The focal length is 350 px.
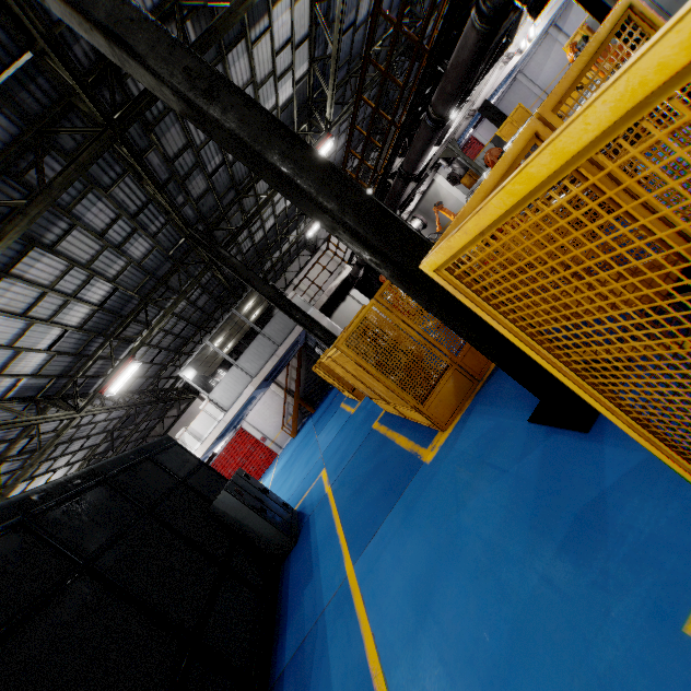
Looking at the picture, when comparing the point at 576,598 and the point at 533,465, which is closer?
the point at 576,598

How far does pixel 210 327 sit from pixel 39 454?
10.4 meters

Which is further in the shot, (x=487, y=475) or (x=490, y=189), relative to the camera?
(x=487, y=475)

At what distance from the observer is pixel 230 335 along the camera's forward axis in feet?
66.0

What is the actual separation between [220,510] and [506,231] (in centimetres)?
881

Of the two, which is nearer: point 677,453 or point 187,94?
point 677,453

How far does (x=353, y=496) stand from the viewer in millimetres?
7261

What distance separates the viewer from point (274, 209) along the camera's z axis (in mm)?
18929

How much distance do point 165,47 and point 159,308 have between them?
13869 mm

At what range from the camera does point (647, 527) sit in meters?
2.27

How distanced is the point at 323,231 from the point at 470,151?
16.5 meters

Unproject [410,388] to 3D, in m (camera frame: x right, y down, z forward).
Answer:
(1.05, 0.70, 5.67)

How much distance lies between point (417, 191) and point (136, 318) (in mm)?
13618

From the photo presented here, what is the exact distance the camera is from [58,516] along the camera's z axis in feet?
17.3

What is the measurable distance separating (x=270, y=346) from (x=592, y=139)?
56.9 feet

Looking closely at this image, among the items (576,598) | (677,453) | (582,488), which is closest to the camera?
(677,453)

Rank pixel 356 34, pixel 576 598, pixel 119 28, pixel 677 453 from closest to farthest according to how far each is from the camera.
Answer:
pixel 677 453
pixel 576 598
pixel 119 28
pixel 356 34

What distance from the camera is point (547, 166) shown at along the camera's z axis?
81cm

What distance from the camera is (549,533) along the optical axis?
112 inches

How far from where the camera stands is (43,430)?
13.9m

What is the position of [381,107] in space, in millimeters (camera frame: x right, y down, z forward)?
(2285, -15288, 22433)

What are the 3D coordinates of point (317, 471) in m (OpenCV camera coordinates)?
(-0.94, 4.25, 11.80)

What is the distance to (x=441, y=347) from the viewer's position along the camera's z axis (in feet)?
18.9
